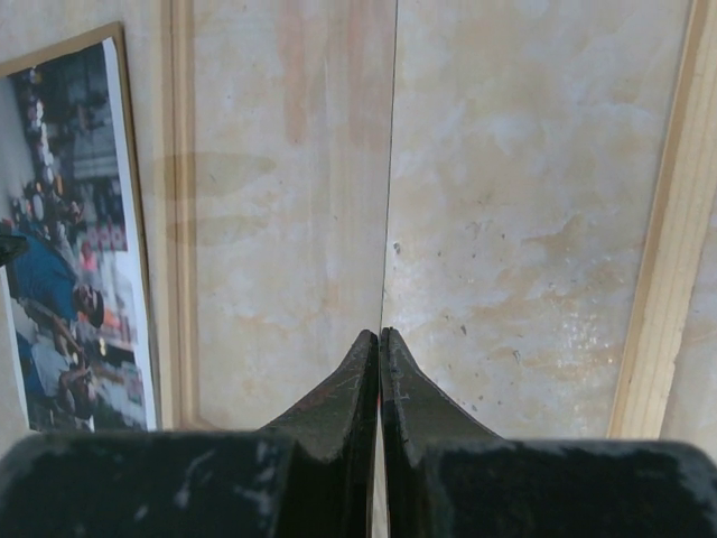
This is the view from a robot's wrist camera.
From the camera, how far is the spot at column 458, row 126 (cm)?
23.4 cm
Is the spot at column 128, row 397 more than 100 cm from where the picture was taken? (Y/N)
N
Please tell me the depth of the spot at column 191, row 210 as seen from the camera. (in cm)
36.3 cm
What's the distance to the spot at column 683, row 209 from the camera position (cm)?
18.2 cm
Can you tell how far the spot at column 576, row 373 is from the camera (cm)?
21.6 cm
i need the depth for the spot at column 312, row 148
(in cm)
29.0 cm
Give the depth of the spot at column 105, row 381 relative to the camera. (in cm)
48.0 cm
